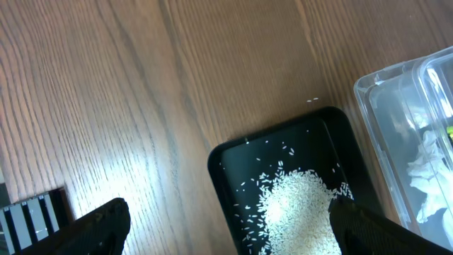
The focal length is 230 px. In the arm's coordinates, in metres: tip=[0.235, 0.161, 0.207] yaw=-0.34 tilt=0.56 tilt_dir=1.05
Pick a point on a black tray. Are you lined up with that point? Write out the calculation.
Black tray: pixel (318, 134)
Going straight down, the gripper lands at: (209, 168)
Gap right in the image ≈ 0.151 m
Gap up in the image ≈ 0.046 m
Image right, in the arm's axes = (cos(yaw), sin(yaw)) = (cos(-0.34), sin(-0.34)) = (0.943, -0.333)
Image up, in the arm's axes = (-sin(yaw), cos(yaw)) = (0.333, 0.943)
Move = gap right × image right + gap up × image up = 0.151 × (0.943, -0.333) + 0.046 × (0.333, 0.943) = (0.158, -0.007) m
Target = tip + move = (0.235, 0.161) + (0.158, -0.007) = (0.393, 0.154) m
Length of the move = √(0.158² + (-0.007)²) = 0.158 m
Lined up (within 0.02 m)? 0.158 ≥ 0.02, so no
